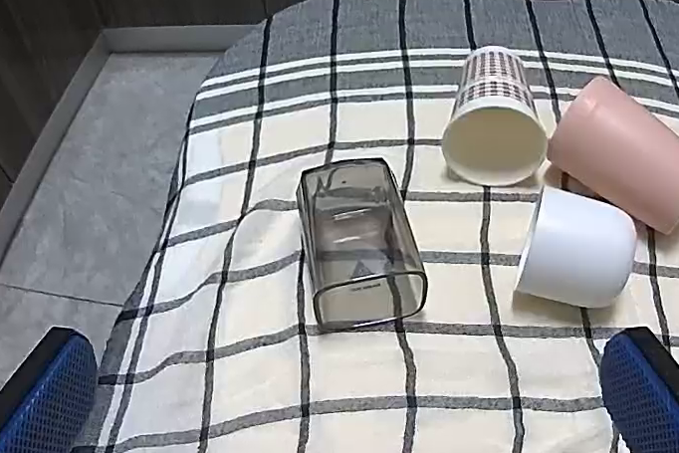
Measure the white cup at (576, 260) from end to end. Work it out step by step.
True size ≈ 6.4 cm
Endpoints: (566, 303), (592, 198)
Size in pixels = √((592 - 566)² + (303 - 198)²) = 108 px
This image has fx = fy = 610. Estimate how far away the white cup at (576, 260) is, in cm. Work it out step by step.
Distance = focal length × true size / size in pixels = 610 × 6.4 / 108 = 36.1 cm
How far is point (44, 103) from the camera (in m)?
1.088
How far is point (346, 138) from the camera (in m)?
0.481
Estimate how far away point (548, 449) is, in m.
0.309
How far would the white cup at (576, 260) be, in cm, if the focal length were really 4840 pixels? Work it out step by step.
Distance = focal length × true size / size in pixels = 4840 × 6.4 / 108 = 286.8 cm
